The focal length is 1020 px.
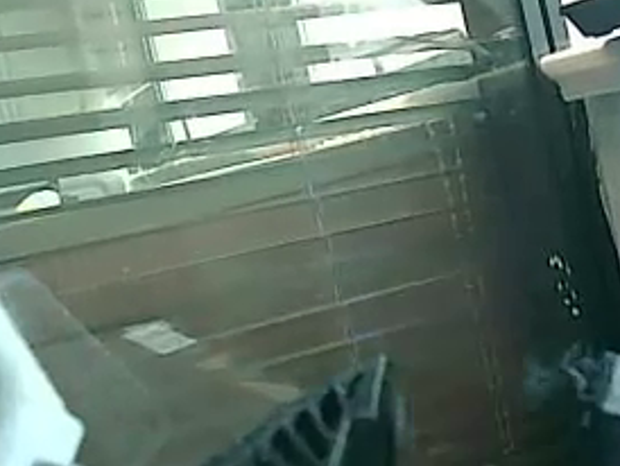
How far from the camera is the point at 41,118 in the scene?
59.6 cm

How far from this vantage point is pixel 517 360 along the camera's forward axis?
2.231 ft

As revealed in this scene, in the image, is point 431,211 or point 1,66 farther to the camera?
point 431,211

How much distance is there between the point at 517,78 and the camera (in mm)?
675

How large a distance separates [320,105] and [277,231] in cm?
8.6

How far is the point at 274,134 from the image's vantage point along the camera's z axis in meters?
0.64

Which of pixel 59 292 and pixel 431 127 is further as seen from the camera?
pixel 431 127

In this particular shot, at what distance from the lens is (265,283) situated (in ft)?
2.07

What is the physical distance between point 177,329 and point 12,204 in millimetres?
113

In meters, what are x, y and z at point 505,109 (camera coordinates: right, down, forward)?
(0.132, -0.084, 0.681)

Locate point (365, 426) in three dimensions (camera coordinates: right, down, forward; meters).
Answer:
(0.006, 0.022, 0.116)

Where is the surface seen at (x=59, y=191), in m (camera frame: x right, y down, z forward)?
(-0.137, -0.024, 0.598)

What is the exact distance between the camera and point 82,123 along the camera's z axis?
1.977ft

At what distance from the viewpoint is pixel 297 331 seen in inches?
24.98

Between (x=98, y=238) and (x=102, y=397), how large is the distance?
0.09 m

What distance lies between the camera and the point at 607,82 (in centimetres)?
60.0

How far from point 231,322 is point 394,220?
121mm

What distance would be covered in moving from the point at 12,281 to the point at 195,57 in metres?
0.16

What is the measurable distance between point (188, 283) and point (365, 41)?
19.3cm

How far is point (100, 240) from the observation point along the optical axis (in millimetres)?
603
